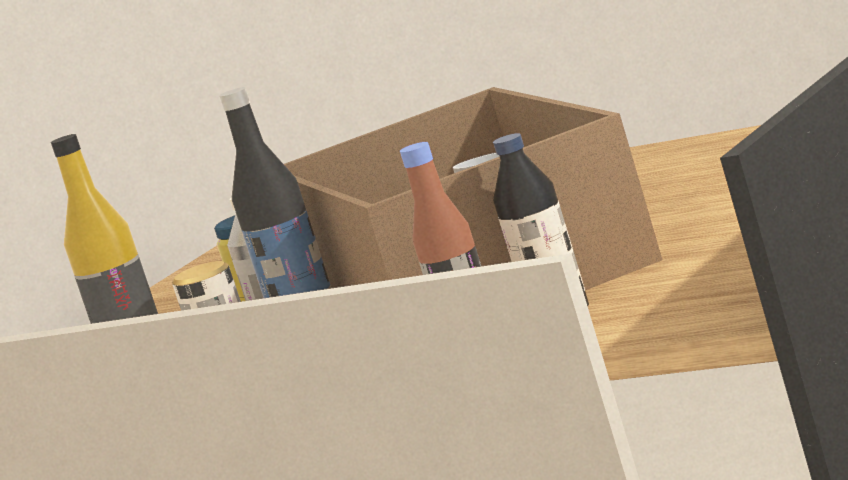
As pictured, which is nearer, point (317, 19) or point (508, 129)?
point (508, 129)

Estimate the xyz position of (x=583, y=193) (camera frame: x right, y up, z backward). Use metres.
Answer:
(0.172, 0.050, -3.011)

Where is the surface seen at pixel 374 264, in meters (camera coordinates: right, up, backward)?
(-0.053, -0.026, -2.989)

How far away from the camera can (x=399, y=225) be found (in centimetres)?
295.0

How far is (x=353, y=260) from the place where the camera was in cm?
306.9

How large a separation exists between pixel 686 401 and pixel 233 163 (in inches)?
46.69

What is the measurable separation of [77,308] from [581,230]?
2.861 meters

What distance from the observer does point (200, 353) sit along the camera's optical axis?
2546 millimetres

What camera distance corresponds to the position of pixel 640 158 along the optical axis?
11.695ft

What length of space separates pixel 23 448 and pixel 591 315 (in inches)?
24.27

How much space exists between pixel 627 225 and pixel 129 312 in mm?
571

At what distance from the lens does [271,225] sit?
308.8 cm

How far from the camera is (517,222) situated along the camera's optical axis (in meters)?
2.921

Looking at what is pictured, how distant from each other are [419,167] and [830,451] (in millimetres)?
505

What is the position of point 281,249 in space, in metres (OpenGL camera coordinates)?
(-0.158, -0.010, -3.095)

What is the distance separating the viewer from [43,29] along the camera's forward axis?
5.703 m

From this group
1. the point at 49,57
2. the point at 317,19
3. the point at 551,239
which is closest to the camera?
the point at 551,239

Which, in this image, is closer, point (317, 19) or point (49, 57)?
point (49, 57)

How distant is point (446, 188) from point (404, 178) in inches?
15.77

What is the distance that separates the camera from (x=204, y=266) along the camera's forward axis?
313.2cm

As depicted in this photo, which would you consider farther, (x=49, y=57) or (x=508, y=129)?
(x=49, y=57)

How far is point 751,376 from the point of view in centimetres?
548.0

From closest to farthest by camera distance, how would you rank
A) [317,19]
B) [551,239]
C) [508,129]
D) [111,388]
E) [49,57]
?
[111,388] → [551,239] → [508,129] → [49,57] → [317,19]
